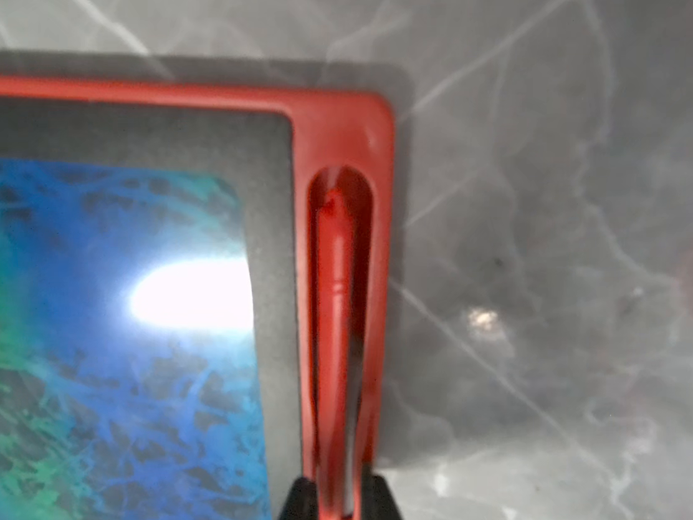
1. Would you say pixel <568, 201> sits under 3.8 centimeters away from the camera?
no
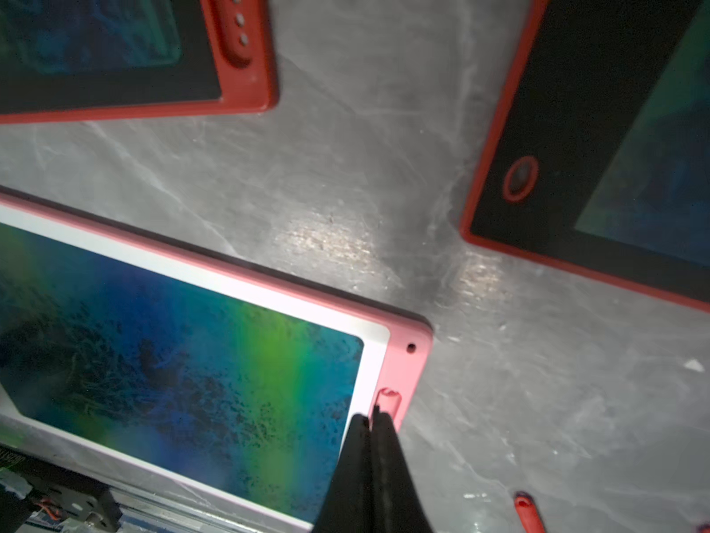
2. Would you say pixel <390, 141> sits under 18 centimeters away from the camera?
yes
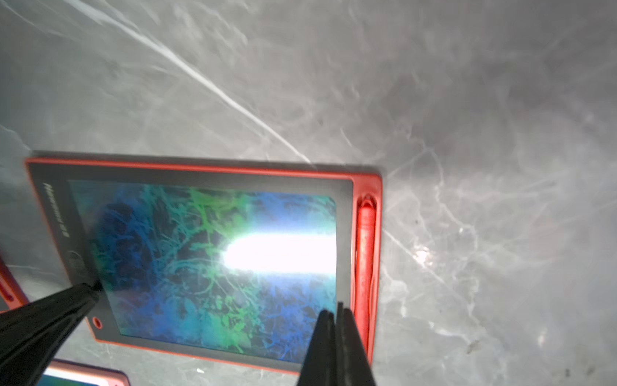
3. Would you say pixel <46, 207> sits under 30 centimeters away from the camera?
yes
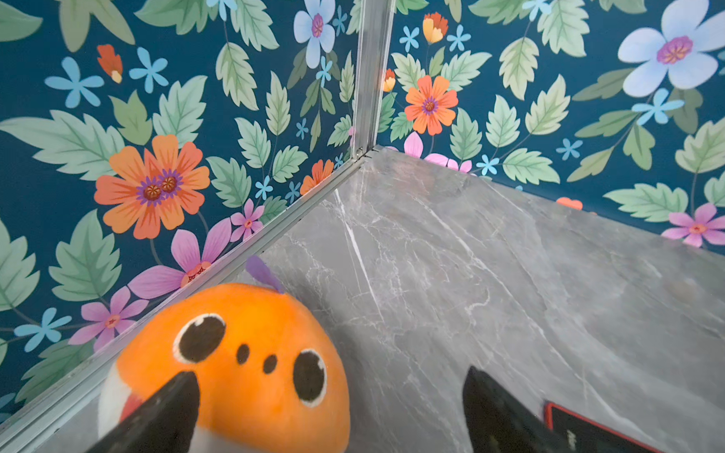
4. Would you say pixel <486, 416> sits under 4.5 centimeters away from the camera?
no
